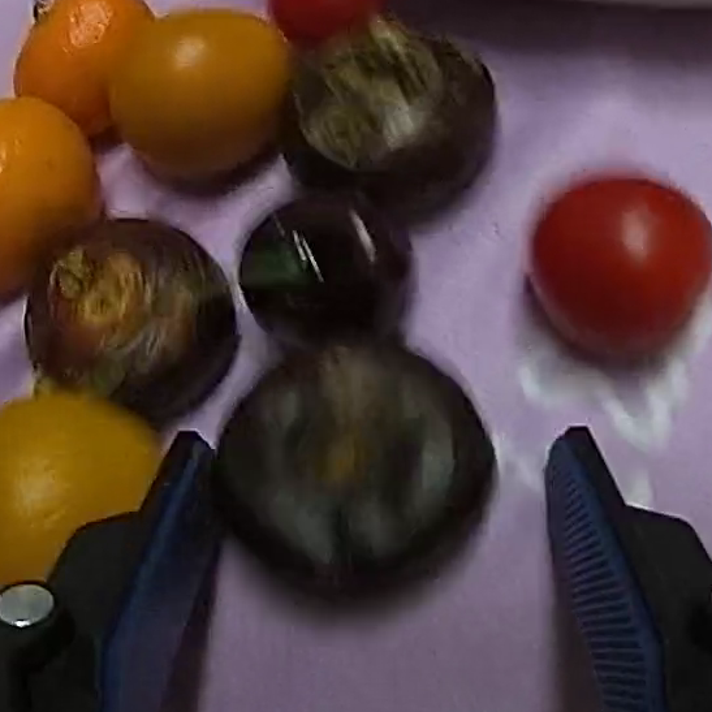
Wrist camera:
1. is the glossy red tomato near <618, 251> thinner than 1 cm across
No
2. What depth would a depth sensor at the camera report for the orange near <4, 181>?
About 13.9 cm
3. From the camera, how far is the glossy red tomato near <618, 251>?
About 11.9 cm
